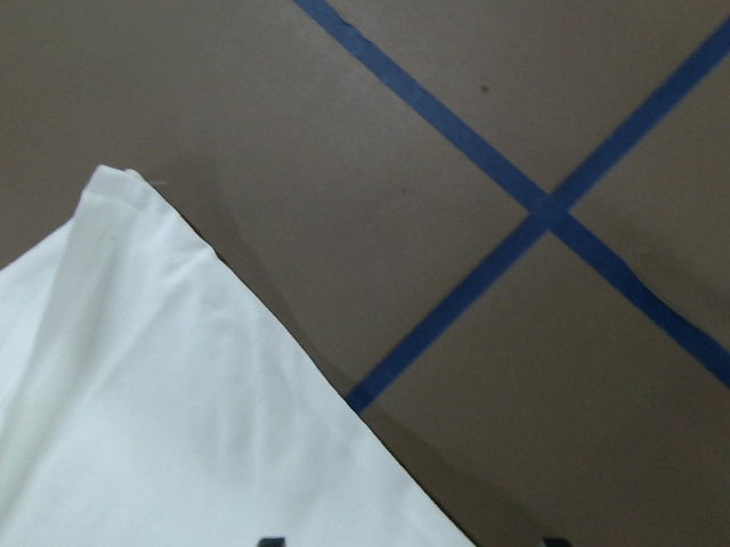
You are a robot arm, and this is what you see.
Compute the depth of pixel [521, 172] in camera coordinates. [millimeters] Estimated at 220 mm.
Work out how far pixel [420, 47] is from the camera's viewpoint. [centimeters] Maybe 23.7 cm.
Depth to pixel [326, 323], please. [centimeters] That's 24.0 cm.
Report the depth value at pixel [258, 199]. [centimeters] 25.5 cm from the camera.
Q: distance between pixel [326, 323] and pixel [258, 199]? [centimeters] 6.9 cm
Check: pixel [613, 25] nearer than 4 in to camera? No.
